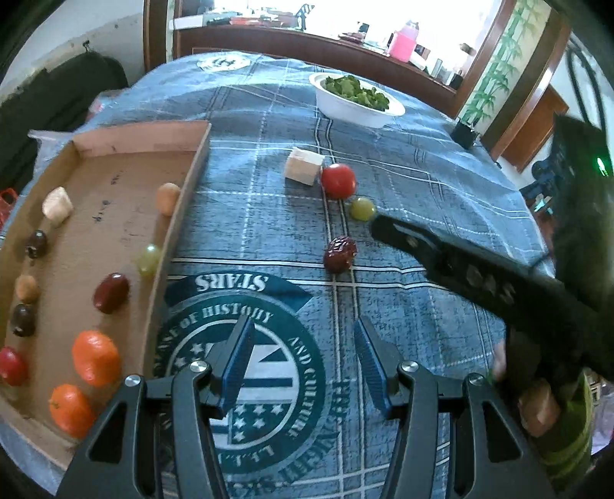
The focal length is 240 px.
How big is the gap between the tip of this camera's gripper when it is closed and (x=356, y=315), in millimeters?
48

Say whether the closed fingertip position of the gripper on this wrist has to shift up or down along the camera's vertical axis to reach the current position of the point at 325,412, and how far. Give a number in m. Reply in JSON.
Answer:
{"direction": "down", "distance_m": 0.058}

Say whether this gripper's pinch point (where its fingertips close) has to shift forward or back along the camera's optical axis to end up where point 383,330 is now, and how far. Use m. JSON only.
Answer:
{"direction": "forward", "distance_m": 0.028}

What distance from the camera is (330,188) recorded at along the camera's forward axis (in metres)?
0.202

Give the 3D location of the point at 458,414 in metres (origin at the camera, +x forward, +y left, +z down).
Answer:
(0.058, -0.055, 0.055)

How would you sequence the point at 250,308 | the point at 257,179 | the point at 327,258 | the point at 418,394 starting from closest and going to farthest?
the point at 418,394
the point at 250,308
the point at 327,258
the point at 257,179

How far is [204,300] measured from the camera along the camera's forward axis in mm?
144

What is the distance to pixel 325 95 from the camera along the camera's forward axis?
259 millimetres

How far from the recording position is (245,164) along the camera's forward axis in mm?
212

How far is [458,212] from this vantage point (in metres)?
0.257

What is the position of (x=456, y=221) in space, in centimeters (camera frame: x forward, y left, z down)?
(24.7, -18.8, -4.7)

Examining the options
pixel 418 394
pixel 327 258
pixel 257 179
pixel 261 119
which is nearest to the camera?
pixel 418 394

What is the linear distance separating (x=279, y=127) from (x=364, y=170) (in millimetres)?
116

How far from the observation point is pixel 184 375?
69mm

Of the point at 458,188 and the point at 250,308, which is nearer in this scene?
the point at 250,308

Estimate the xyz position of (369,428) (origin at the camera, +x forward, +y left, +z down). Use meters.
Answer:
(0.120, -0.042, 0.109)

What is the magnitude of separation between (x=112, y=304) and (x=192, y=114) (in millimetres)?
258

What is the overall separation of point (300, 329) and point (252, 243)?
0.236 ft

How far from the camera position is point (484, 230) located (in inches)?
9.84

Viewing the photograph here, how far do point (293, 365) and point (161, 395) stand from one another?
0.086 m

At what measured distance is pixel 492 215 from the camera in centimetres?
28.6

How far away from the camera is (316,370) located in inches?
5.35

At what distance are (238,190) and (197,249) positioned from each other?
0.067 m

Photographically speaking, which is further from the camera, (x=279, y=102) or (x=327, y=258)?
(x=279, y=102)

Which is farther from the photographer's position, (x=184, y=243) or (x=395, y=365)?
(x=184, y=243)

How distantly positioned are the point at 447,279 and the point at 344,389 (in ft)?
0.302

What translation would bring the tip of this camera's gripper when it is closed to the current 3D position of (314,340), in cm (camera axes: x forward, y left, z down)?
(1.5, -0.7, 1.7)
